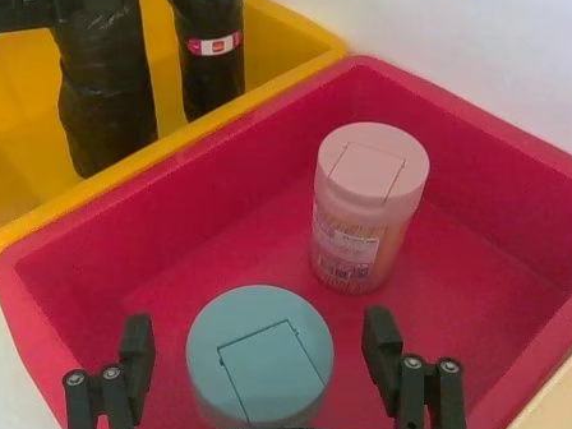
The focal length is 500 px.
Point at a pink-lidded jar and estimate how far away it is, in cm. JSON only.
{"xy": [367, 207], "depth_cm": 21.7}
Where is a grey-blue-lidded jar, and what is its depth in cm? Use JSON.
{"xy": [259, 360], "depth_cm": 16.2}
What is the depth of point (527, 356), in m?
0.173
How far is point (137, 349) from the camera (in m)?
0.150
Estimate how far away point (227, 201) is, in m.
0.290
